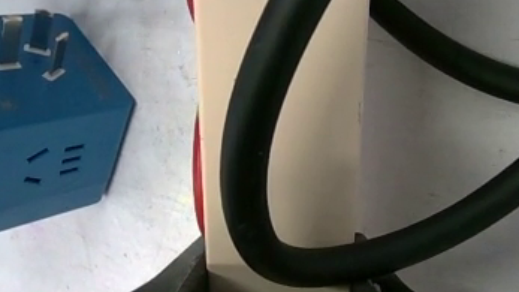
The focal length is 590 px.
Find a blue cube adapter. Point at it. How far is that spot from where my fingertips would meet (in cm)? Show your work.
Where the fingertips would meet: pixel (286, 245), depth ~ 14.9 cm
Blue cube adapter: pixel (20, 134), depth ~ 19.9 cm
Ahead = object depth - fingertip depth = 19.9 - 14.9 = 5.0 cm
Right of the fingertips ~ -9.3 cm
Down from the fingertips ~ -3.2 cm
Distance = sqrt(ahead**2 + right**2 + down**2) = sqrt(5.0**2 + (-9.3)**2 + (-3.2)**2) = 11.0 cm
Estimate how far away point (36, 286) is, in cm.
34.8
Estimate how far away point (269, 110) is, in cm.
8.1
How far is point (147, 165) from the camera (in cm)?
23.3
